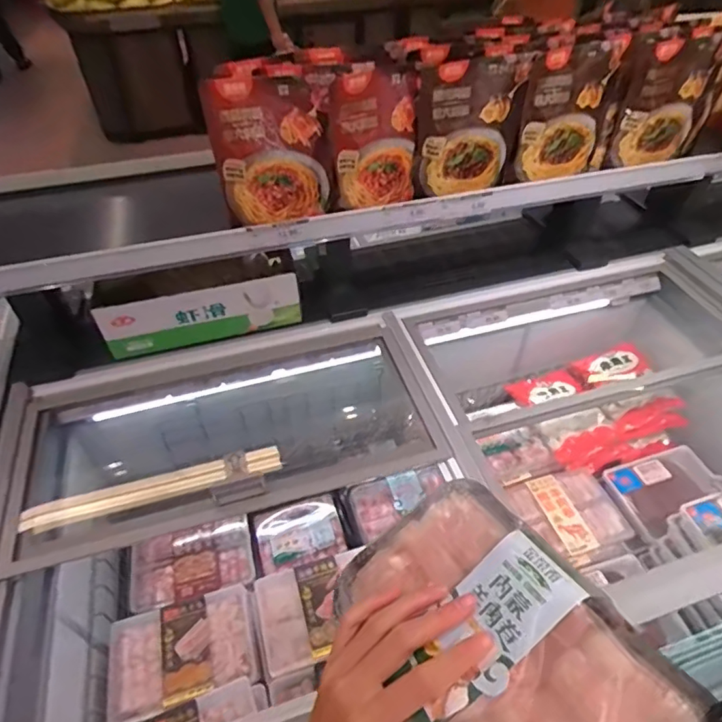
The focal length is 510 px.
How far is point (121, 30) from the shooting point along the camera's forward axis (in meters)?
2.27

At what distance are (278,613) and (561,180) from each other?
934 millimetres

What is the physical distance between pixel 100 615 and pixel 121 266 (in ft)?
2.02

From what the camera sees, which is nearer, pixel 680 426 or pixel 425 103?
pixel 425 103

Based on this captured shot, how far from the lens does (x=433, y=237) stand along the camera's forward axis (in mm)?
1238

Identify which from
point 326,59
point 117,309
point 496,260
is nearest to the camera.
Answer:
point 326,59

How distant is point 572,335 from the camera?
1272 millimetres

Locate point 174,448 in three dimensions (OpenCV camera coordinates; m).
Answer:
(-0.393, 0.184, 1.083)

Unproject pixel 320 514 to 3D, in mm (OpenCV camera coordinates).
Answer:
(-91, 343, 1146)

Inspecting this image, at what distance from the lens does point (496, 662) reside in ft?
1.00

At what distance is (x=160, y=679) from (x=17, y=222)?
87.2 centimetres

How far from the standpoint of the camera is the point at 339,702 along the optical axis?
0.32 metres

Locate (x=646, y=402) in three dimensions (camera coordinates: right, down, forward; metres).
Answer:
(0.642, 0.093, 1.155)

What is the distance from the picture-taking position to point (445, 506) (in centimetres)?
42.2

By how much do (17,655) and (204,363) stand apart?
51.8cm

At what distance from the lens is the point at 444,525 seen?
0.41 m

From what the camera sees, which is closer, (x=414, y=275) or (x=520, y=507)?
(x=520, y=507)

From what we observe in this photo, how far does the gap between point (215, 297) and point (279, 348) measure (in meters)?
0.16

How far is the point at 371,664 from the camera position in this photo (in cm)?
32.4

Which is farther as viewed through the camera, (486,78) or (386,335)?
(386,335)

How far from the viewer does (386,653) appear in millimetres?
325

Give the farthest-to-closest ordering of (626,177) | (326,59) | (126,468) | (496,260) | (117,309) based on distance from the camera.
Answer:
(496,260), (126,468), (626,177), (117,309), (326,59)

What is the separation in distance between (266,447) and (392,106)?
744mm
